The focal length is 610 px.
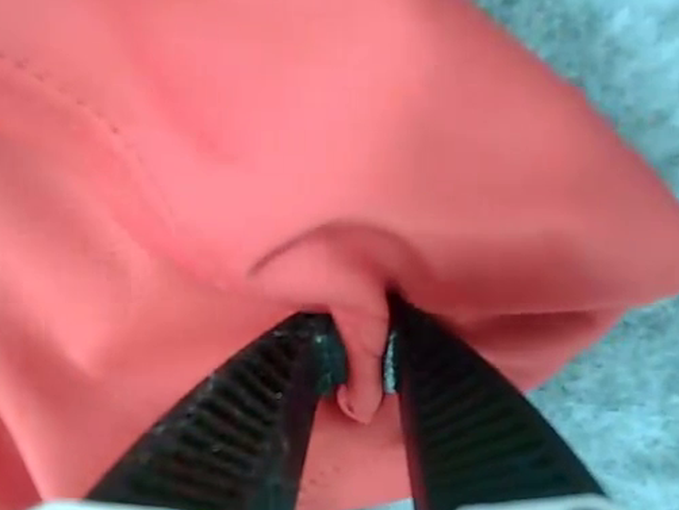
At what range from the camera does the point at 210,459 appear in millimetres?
91

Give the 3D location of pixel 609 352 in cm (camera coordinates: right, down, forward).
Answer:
(5.3, 1.9, 12.0)

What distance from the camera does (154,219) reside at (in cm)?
11.5

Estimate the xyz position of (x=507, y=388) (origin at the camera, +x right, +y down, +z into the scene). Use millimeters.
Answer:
(27, 22, 99)

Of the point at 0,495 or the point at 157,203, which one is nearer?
the point at 157,203

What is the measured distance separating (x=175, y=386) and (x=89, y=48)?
7.4 centimetres

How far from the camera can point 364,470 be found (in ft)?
0.472

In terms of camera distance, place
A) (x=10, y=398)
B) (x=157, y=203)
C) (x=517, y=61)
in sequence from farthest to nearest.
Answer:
(x=10, y=398) → (x=157, y=203) → (x=517, y=61)

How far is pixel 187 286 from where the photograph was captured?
0.407 feet

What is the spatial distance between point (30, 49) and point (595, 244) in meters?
0.097

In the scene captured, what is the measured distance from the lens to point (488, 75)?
0.092 metres

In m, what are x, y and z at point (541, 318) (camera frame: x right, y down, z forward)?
(0.038, 0.012, 0.115)

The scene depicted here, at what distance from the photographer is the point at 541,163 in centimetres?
9.7

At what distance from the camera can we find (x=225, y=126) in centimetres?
10.3

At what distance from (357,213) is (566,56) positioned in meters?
0.041

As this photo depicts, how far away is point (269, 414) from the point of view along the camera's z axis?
99 mm

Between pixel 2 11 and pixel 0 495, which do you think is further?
pixel 0 495

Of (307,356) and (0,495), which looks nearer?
(307,356)

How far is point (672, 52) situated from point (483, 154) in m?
0.030

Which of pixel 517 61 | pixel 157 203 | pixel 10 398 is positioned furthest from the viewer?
pixel 10 398

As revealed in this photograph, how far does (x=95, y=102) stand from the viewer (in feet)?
0.342

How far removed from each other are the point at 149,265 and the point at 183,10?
50mm
